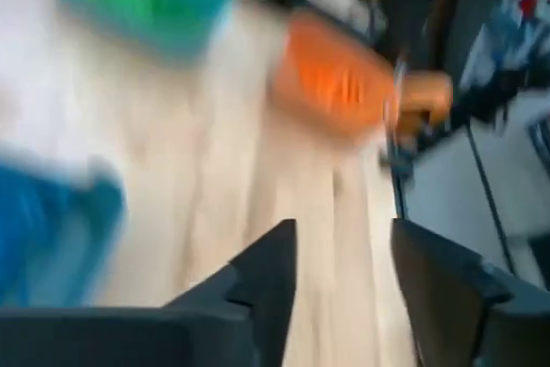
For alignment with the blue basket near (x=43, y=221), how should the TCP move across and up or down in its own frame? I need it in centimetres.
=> 17.2 centimetres left, then 3.9 centimetres down
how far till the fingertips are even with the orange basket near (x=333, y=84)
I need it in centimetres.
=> approx. 36.9 centimetres
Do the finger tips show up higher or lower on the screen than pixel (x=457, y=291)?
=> higher
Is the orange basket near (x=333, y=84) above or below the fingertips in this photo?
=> above
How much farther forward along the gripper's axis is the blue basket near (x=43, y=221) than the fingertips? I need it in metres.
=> approx. 0.087 metres
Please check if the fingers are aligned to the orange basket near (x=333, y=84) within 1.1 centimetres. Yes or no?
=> no
